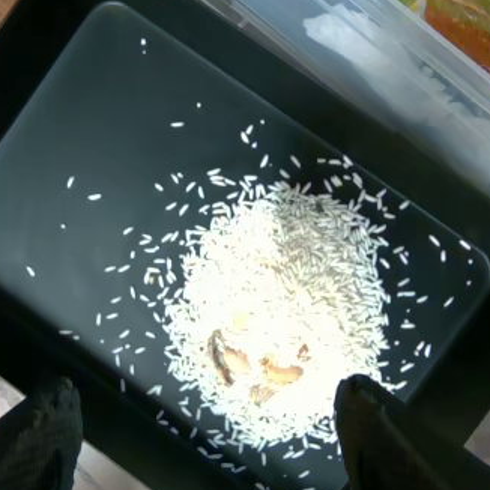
### If I'm the end effector, what's the offset to the black tray located at 111,80 from my fingertips? Answer in a sentence.
From the current fingertip position, the black tray located at 111,80 is reached by moving 47 mm left, 30 mm up and 191 mm forward.

